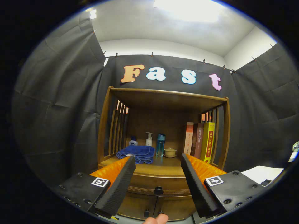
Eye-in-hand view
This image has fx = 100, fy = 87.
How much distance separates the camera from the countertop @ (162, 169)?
42.3cm.
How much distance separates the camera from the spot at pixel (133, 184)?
34.3cm.
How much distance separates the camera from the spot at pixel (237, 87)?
122.5cm.
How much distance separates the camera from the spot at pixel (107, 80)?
125.7cm.
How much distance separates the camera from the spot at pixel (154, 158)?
60.9cm.
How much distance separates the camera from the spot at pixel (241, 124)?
100.2cm.
